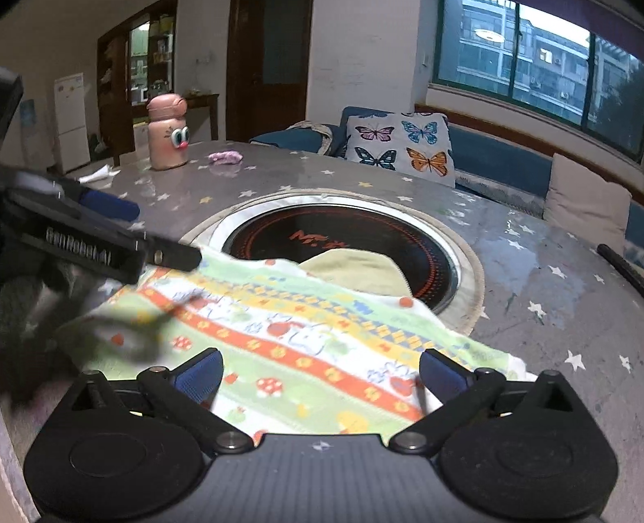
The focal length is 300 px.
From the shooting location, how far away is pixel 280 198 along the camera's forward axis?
0.411 metres

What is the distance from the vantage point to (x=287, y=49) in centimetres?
217.4

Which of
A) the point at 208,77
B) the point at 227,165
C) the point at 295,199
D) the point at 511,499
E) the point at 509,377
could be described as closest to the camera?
the point at 511,499

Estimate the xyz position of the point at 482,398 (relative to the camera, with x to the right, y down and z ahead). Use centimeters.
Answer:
(4.5, 3.8, 7.0)

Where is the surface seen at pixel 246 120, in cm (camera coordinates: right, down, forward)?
(-71.2, -133.7, 259.4)

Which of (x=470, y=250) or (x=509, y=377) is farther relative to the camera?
(x=470, y=250)

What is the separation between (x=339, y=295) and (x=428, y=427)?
0.146 metres

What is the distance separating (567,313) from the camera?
0.765 feet

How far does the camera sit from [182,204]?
380mm

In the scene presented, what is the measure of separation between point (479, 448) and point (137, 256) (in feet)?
0.464

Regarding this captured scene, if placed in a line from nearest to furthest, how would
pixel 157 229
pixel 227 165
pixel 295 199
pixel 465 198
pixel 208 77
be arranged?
pixel 157 229, pixel 295 199, pixel 465 198, pixel 227 165, pixel 208 77

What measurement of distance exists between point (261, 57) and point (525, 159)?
2376mm

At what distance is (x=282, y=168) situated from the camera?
53.5 cm

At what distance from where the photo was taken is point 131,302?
0.185m

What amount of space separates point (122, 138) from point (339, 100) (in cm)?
329.8

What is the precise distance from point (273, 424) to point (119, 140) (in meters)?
4.712

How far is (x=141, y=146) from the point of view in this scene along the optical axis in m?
3.491

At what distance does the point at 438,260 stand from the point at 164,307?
26.1cm

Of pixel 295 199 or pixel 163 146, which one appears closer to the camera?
pixel 295 199

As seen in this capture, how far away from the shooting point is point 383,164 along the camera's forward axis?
1508 mm

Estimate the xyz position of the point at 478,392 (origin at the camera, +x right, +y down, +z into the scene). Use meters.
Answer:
(0.045, 0.037, 0.073)

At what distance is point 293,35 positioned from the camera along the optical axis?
2083 mm

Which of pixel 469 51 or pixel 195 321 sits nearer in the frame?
pixel 195 321
